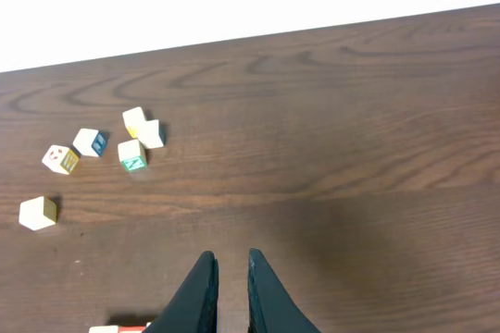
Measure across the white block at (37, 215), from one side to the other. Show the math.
Physical size ≈ 3.9 cm
Edges: (33, 199), (41, 228)
Size in pixels = sqrt((41 - 33)^2 + (228 - 199)^2) = 30 px
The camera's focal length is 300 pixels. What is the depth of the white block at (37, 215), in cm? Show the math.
Distance = focal length * physical size / size in pixels = 300 * 3.9 / 30 = 39.0 cm
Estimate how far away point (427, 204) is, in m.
0.359
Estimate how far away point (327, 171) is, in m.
0.399
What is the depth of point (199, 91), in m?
0.508
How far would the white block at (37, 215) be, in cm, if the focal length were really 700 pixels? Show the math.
Distance = focal length * physical size / size in pixels = 700 * 3.9 / 30 = 91.0 cm
